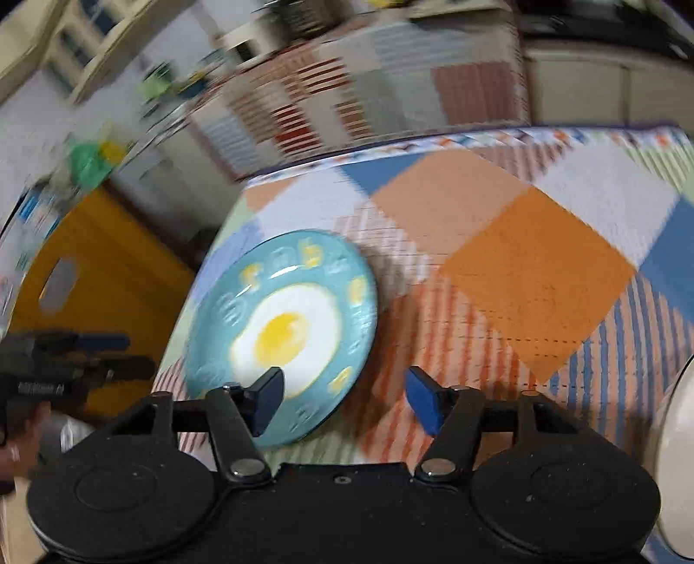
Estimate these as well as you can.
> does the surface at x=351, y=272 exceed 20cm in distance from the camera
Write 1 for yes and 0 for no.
1
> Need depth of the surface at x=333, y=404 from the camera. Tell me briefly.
I'd estimate 20.1cm.
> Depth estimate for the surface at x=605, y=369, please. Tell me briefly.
Roughly 15.4cm from the viewpoint.
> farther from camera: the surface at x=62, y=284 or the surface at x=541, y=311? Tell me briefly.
The surface at x=62, y=284 is further away.
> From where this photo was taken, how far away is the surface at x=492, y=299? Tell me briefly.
Somewhere near 21.7cm.
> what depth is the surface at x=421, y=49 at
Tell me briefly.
Approximately 71.9cm.
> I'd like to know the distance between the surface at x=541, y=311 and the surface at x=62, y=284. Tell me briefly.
Around 61.9cm.
